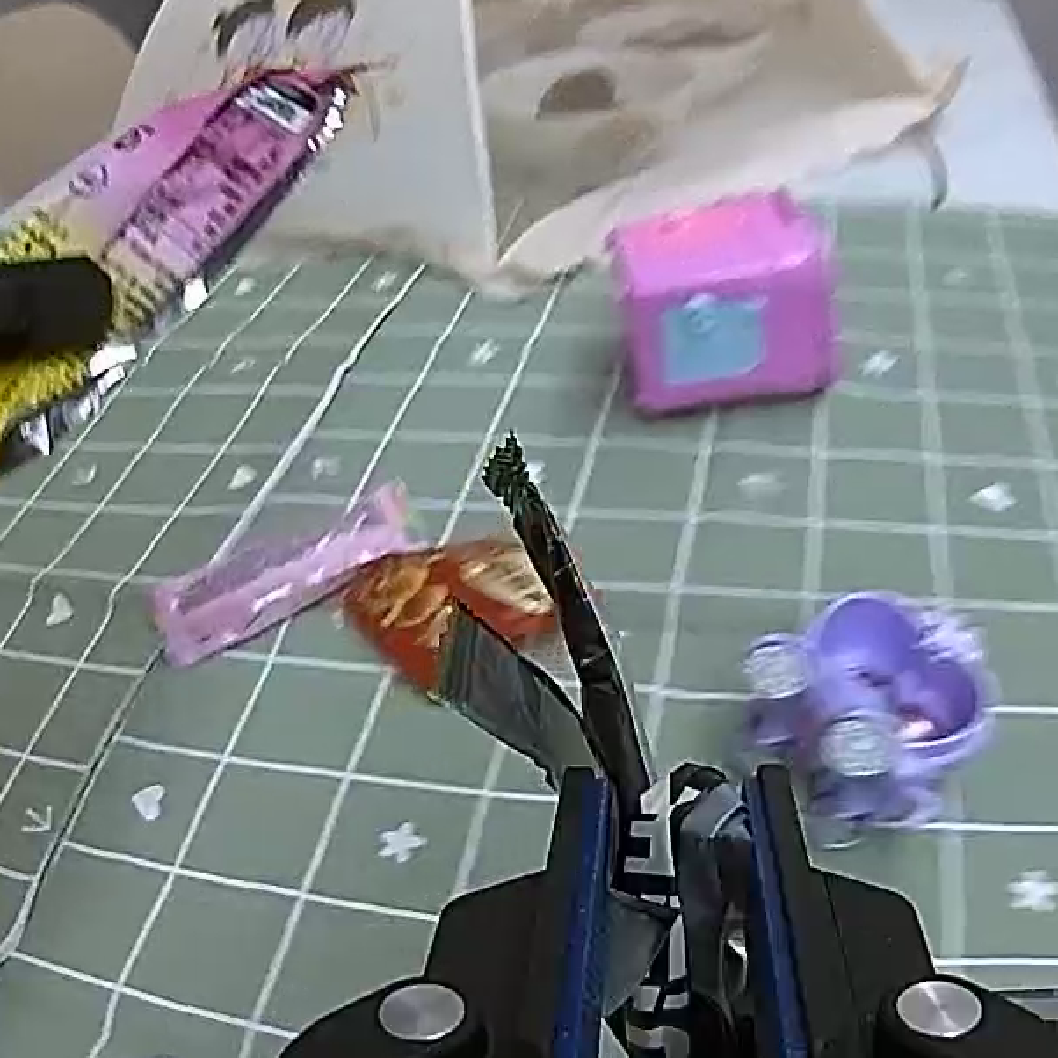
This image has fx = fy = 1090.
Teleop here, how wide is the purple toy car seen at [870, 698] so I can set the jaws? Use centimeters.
Roughly 7.7 centimeters.
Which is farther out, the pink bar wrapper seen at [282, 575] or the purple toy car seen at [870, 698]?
The pink bar wrapper.
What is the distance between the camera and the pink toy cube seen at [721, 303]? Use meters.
Roughly 0.450 meters.
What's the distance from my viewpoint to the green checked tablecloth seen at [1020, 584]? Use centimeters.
Roughly 40.0 centimeters.
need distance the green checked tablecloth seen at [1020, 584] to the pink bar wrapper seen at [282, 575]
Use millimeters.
Roughly 285 millimeters.
